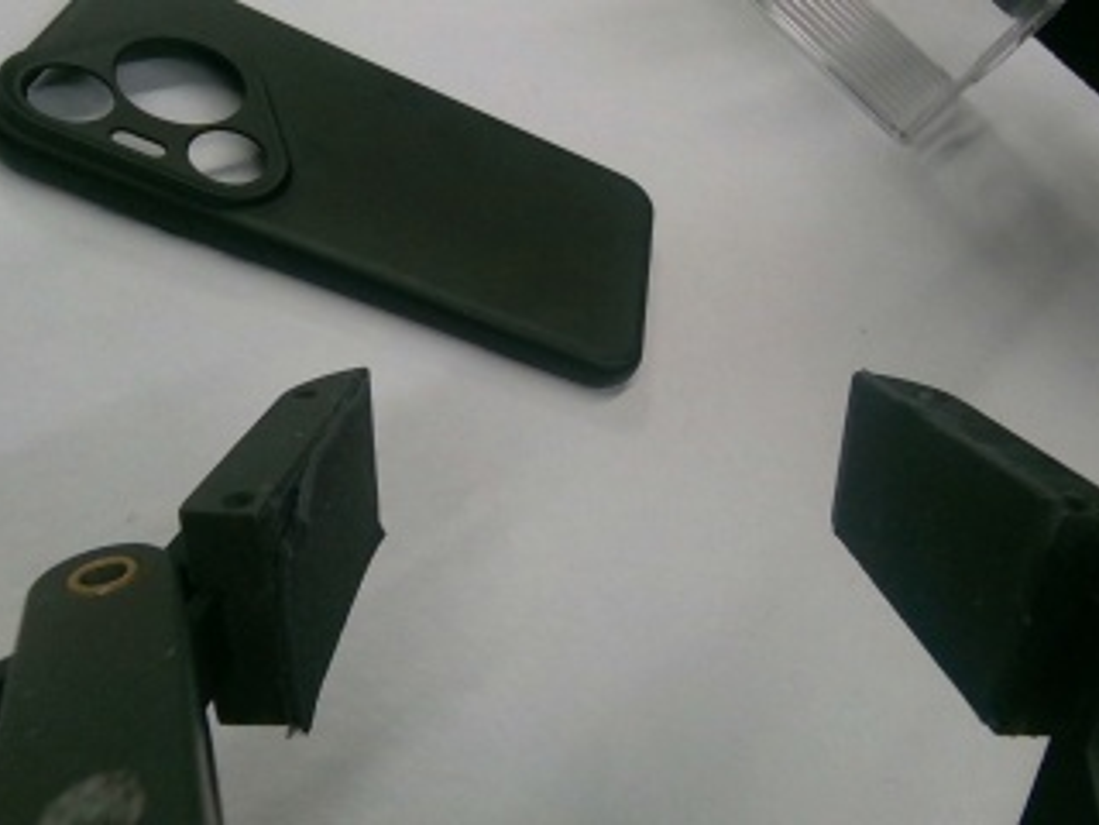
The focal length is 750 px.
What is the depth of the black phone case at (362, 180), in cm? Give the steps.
Actual size ≈ 16.1 cm
Edge pixels: (29, 47), (645, 294)
Apparent size = sqrt((645 - 29)^2 + (294 - 47)^2) = 664 px
Depth = focal length * actual size / apparent size = 750 * 16.1 / 664 = 18.2 cm
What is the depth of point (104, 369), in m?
0.15
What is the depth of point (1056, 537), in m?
0.07
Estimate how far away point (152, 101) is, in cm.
18.5
